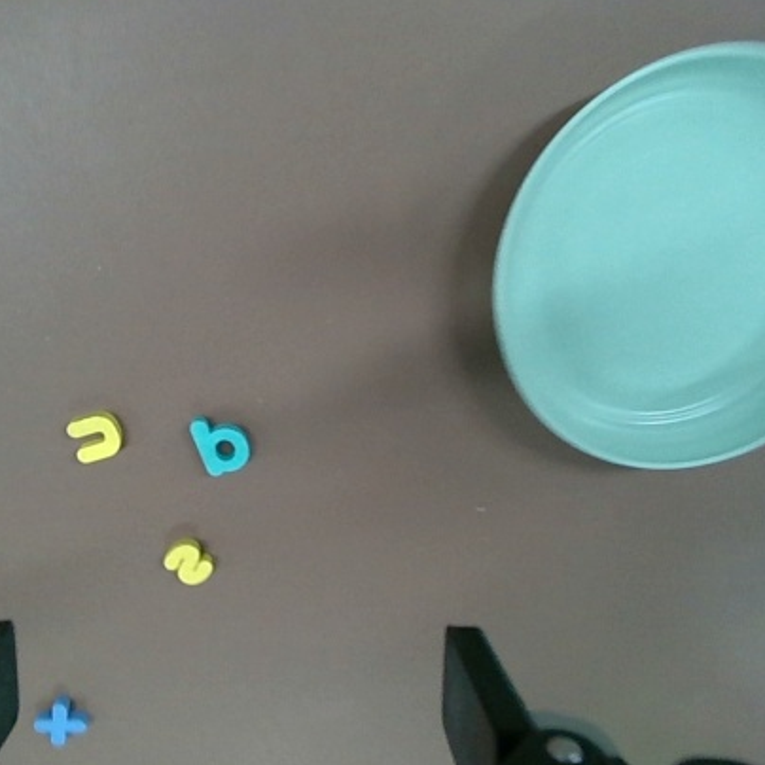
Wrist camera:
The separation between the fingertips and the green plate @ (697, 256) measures 12 inches.
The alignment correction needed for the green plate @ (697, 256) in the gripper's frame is 9 inches to the right and 4 inches up.
